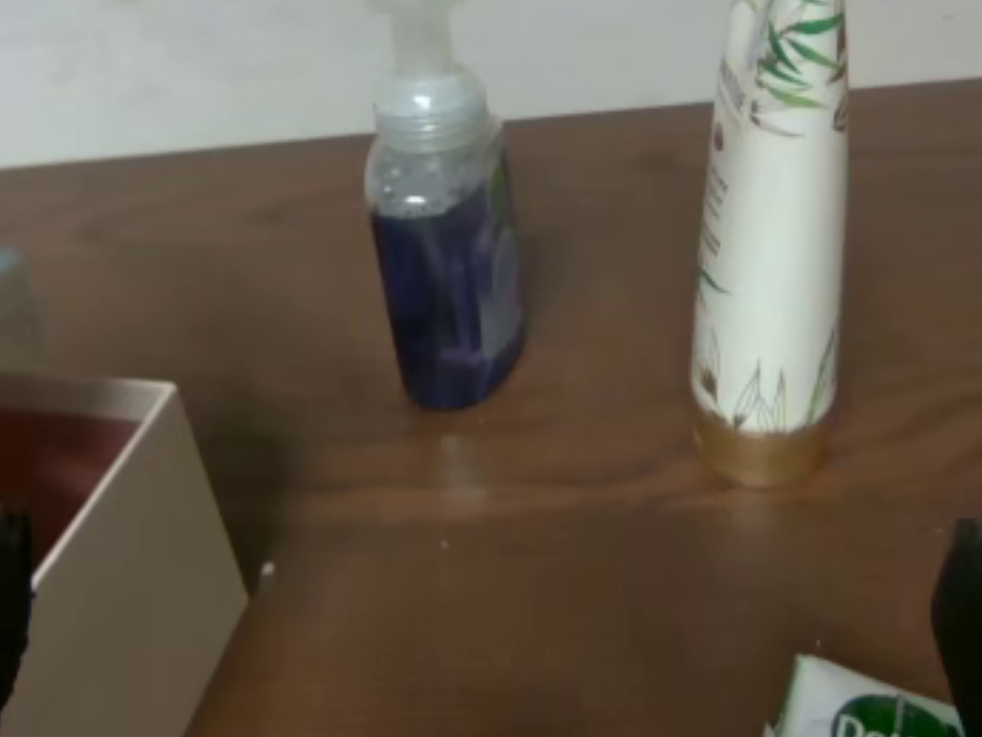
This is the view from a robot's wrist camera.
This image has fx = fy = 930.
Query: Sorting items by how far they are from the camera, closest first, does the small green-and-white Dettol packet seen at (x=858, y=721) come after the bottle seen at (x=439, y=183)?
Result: No.
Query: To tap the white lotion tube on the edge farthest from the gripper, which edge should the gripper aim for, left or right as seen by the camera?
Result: Right.
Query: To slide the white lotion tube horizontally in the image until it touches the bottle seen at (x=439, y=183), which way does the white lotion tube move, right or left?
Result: Left.
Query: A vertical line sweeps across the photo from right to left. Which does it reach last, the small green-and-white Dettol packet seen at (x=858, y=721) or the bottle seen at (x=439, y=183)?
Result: The bottle.
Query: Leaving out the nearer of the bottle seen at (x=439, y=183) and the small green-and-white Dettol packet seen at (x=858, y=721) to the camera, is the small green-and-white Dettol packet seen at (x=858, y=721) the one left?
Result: No.
